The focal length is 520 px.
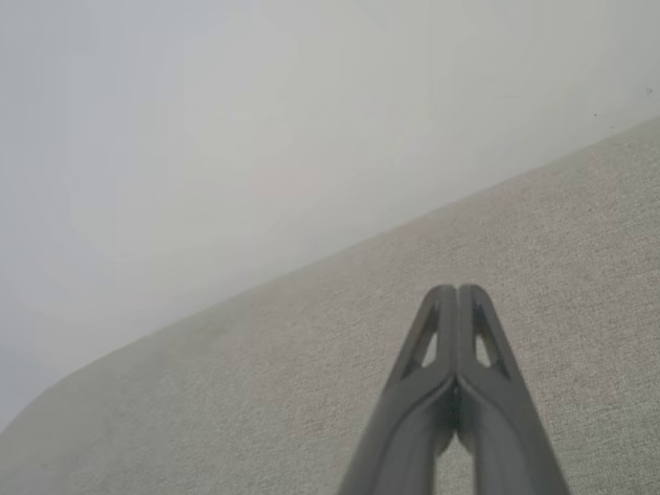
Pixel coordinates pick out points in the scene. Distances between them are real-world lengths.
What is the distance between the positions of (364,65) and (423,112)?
8.6 centimetres

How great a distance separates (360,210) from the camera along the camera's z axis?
27.05 inches

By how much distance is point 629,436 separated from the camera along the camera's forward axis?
0.643 ft

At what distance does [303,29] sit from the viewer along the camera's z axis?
575 mm

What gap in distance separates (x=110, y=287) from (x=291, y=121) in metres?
0.330

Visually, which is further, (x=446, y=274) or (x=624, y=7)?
(x=624, y=7)

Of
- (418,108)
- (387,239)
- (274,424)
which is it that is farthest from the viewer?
(418,108)

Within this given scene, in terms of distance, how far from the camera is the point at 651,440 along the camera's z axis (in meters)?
0.189

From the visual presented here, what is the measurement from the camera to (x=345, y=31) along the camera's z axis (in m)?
0.569

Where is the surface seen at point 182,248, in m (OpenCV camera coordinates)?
(-0.182, 0.000, 0.723)

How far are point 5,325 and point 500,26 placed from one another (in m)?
0.765

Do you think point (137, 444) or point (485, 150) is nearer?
point (137, 444)

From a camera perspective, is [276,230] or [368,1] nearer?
[368,1]

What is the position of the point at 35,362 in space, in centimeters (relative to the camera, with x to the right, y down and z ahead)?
(-41.1, 16.2, 85.6)

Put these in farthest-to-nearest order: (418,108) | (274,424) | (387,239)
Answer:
(418,108) → (387,239) → (274,424)

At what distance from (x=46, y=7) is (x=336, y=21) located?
11.46 inches

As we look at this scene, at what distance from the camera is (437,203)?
0.660 metres

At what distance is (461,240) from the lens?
37.9 centimetres

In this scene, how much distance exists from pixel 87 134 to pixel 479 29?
45.1cm

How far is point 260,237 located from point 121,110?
218 mm

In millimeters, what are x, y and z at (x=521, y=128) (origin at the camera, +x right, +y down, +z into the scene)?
(225, -142, 581)

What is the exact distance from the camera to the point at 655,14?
47.3 centimetres

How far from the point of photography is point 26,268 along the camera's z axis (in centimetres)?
75.8
